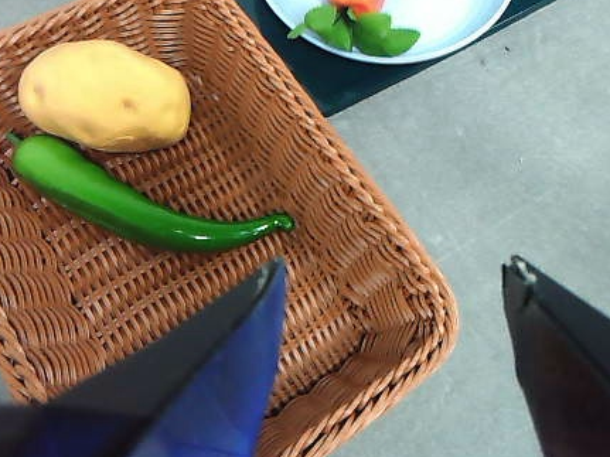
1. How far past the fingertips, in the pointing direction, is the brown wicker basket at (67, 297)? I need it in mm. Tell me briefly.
Roughly 183 mm.
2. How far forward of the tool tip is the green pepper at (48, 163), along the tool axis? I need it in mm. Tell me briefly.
Roughly 218 mm ahead of the tips.
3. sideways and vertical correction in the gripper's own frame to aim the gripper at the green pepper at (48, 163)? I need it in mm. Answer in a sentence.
Move the gripper 193 mm left and 61 mm down.
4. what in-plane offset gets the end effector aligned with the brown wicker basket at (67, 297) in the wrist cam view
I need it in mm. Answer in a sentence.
Move 178 mm left and 125 mm down.
